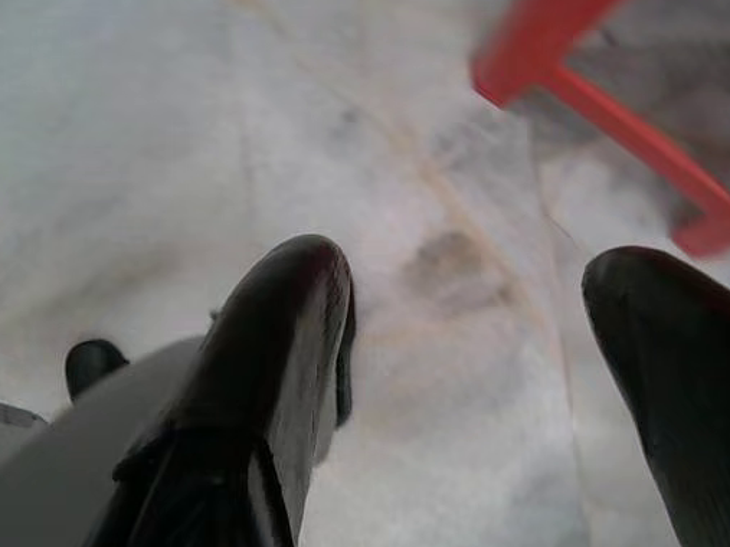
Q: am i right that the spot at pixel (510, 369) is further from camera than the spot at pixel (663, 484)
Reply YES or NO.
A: YES
